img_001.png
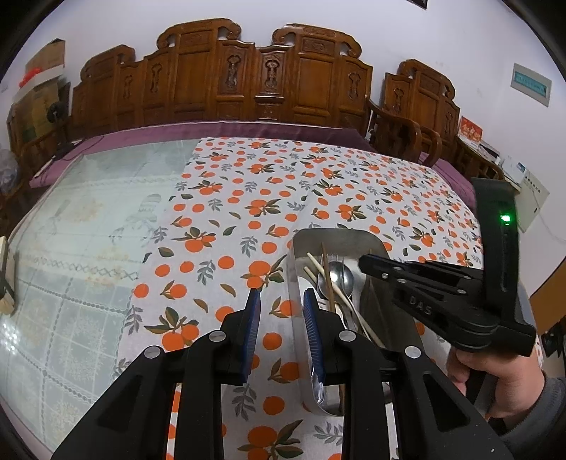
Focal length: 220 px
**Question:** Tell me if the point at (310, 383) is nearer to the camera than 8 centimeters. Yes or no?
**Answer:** No.

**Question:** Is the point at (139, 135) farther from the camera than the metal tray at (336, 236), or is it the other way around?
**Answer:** The point at (139, 135).

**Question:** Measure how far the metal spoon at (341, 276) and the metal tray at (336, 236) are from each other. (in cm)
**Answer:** 5 centimeters.

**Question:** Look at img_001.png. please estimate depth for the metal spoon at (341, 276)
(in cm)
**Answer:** 25 centimeters.

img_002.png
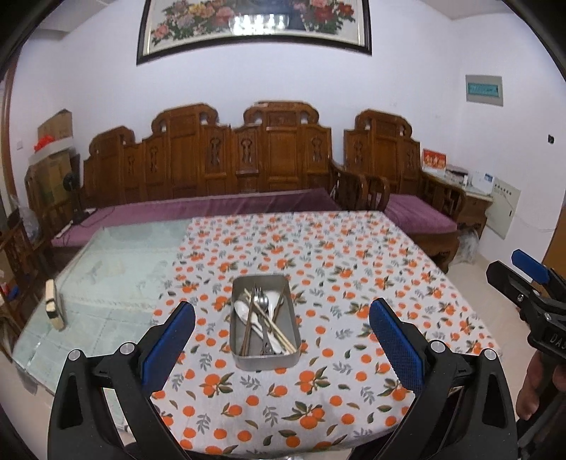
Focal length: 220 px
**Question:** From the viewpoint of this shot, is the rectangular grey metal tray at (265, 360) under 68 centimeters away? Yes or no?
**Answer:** Yes.

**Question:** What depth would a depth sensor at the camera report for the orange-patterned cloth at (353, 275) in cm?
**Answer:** 56 centimeters.

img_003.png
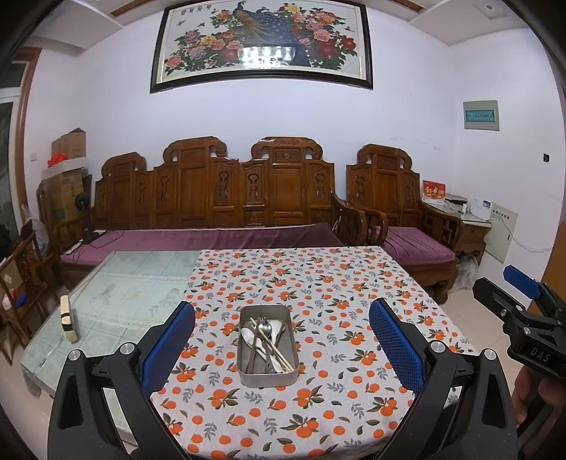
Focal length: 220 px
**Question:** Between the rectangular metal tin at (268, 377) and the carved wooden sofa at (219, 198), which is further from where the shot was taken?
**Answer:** The carved wooden sofa.

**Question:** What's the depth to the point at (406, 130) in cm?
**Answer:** 147 centimeters.

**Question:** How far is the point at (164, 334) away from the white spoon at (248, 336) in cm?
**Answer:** 44 centimeters.

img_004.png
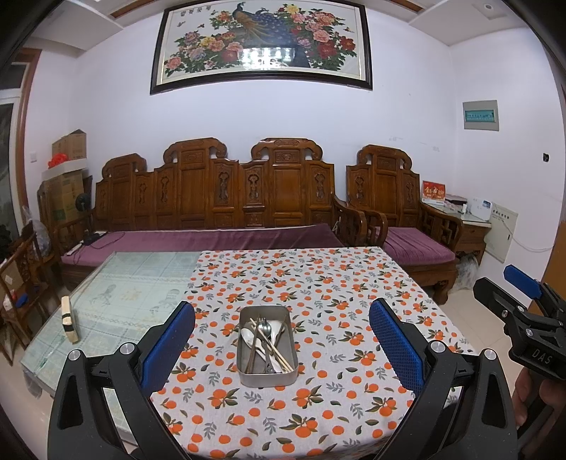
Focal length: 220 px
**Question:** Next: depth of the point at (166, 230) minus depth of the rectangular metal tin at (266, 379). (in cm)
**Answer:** 115 centimeters.

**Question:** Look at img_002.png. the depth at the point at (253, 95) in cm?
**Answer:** 126 centimeters.

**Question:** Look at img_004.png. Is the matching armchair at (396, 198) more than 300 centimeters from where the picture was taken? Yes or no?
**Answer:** No.

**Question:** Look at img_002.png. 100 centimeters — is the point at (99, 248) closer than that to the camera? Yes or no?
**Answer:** Yes.

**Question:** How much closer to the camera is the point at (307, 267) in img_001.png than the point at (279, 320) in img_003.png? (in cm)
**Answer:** 27 centimeters.

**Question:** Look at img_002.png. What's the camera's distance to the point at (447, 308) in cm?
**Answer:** 43 centimeters.

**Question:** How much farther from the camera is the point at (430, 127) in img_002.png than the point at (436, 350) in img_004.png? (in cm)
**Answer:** 132 centimeters.

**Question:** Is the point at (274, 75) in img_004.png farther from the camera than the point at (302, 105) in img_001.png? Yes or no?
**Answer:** Yes.

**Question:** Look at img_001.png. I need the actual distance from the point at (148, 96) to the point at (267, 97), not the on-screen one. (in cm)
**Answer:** 75 centimeters.

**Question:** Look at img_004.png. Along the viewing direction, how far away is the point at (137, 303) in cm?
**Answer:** 58 centimeters.

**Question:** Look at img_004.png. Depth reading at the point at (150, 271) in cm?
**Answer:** 77 centimeters.

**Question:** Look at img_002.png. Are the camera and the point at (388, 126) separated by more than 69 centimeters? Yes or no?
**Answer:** Yes.

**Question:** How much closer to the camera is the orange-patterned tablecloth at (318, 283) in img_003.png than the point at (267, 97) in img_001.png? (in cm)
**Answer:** 31 centimeters.

